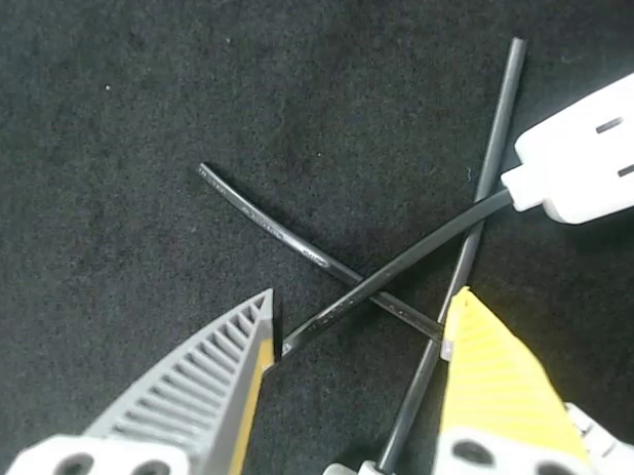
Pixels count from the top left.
From the camera, how far is the spot at x=26, y=443? Give it in m.
approx. 0.163 m
Which one's nearer, the spot at x=38, y=190 or the spot at x=473, y=200?
the spot at x=473, y=200
Depth comparison between the spot at x=152, y=397 and the spot at x=481, y=150: which is farther?
the spot at x=481, y=150
the spot at x=270, y=44 further from lens than the spot at x=158, y=447
yes
Give me the direct distance from the spot at x=152, y=397 to the spot at x=481, y=150. Give it in m.
approx. 0.110 m
Estimate the distance that separates the spot at x=473, y=200 and the spot at x=270, y=44. Give it in m.
approx. 0.080 m
